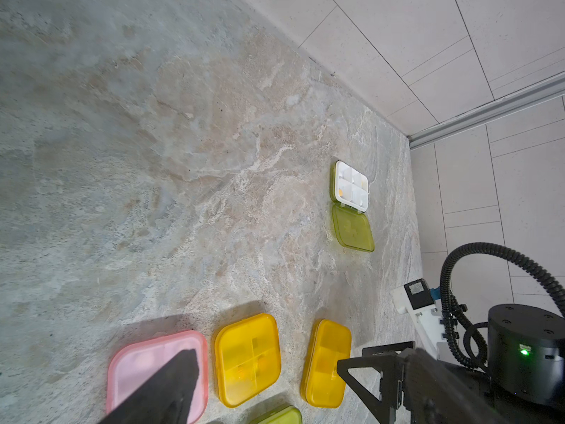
Query: Robot self-check: advance 20 cm in gripper direction; still short of the open pillbox at [351, 185]?
Result: Yep
Query: gripper to the open pillbox at [351, 185]: go left or go right?
Result: Right
